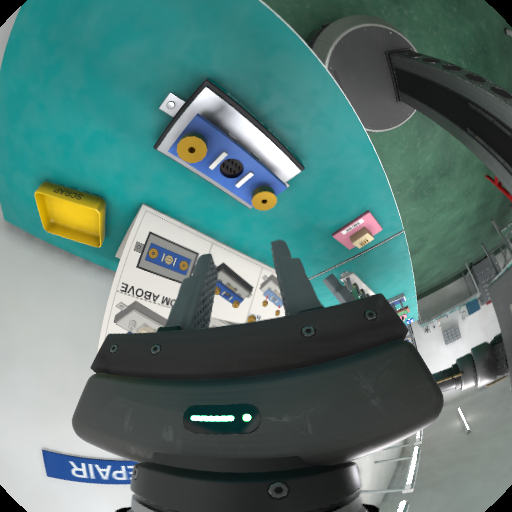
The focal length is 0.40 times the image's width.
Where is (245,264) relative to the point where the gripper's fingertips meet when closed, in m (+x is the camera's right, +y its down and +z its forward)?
(-0.012, 0.015, 0.270)

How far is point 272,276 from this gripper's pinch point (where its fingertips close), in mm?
331

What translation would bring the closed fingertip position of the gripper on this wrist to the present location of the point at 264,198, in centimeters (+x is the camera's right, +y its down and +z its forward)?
(1.9, -6.4, 6.6)

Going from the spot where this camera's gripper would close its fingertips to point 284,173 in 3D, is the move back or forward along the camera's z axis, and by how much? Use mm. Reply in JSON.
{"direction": "forward", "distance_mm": 87}

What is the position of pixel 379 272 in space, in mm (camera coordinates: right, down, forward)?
(389, 52, 571)

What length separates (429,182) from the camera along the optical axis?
1.170 m

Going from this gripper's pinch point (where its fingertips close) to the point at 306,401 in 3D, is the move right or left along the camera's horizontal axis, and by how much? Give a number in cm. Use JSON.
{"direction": "right", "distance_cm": 2.1}

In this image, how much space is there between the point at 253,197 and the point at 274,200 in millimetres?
24

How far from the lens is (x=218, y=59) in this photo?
0.138 m

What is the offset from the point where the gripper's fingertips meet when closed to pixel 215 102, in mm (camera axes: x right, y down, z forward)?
(-30, -150, 6)

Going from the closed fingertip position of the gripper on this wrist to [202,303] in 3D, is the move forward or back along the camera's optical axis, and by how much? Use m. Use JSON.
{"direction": "back", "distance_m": 0.046}

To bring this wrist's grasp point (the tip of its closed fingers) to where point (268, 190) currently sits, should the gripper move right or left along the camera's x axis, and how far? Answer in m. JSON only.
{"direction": "right", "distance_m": 0.023}

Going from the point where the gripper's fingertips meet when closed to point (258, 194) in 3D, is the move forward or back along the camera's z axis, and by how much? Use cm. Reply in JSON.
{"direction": "forward", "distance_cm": 6.0}

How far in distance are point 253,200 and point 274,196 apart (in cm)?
2.3

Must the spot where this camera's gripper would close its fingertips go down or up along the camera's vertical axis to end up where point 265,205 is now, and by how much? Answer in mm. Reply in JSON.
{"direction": "up", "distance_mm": 59}

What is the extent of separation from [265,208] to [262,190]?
25mm

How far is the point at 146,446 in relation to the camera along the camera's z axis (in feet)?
0.097

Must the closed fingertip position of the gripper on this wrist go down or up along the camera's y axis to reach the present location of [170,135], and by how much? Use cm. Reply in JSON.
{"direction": "up", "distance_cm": 13.0}

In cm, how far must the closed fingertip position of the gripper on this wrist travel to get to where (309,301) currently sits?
7.6

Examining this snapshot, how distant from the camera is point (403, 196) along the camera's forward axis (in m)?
1.309
